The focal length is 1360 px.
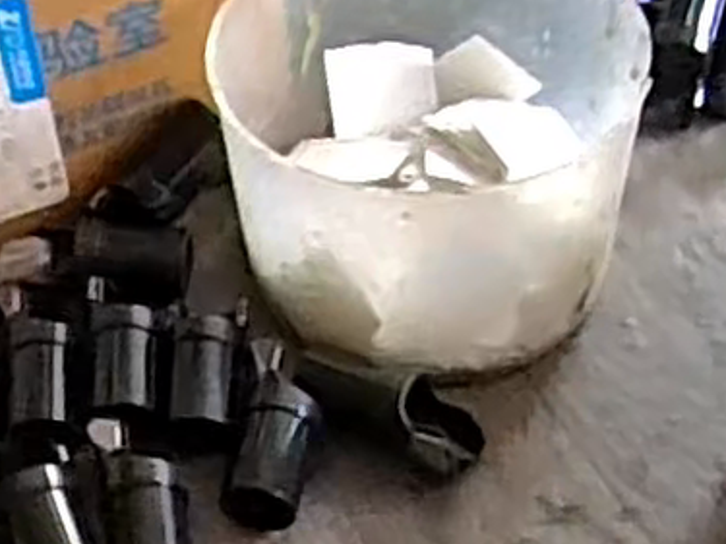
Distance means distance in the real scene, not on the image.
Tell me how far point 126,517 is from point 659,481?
14.0cm

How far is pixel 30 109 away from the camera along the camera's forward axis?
386 millimetres

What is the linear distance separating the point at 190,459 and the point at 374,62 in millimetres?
142

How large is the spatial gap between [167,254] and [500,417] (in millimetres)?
106

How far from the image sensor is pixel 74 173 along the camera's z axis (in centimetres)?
40.8

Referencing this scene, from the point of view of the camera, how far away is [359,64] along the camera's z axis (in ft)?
1.40

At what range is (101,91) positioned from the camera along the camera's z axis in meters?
0.39

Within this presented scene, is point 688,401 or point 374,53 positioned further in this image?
point 374,53

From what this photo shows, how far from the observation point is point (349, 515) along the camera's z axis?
1.166ft

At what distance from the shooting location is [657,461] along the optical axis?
0.36m

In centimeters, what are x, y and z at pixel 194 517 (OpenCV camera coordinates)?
(-4.5, 6.5, 35.5)

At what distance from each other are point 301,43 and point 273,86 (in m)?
0.01

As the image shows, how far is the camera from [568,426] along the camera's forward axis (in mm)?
372

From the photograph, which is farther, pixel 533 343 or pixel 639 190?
pixel 639 190

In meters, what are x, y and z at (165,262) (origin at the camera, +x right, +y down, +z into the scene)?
(-0.057, -0.003, 0.393)

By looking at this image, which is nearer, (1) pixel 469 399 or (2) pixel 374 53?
(1) pixel 469 399

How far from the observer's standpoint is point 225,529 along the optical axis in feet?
1.16

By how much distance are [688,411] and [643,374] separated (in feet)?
0.06

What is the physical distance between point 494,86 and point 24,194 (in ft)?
0.48

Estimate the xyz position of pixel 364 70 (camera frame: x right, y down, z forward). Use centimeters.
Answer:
(0.1, -6.2, 42.6)

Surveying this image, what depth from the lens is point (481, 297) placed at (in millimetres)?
365
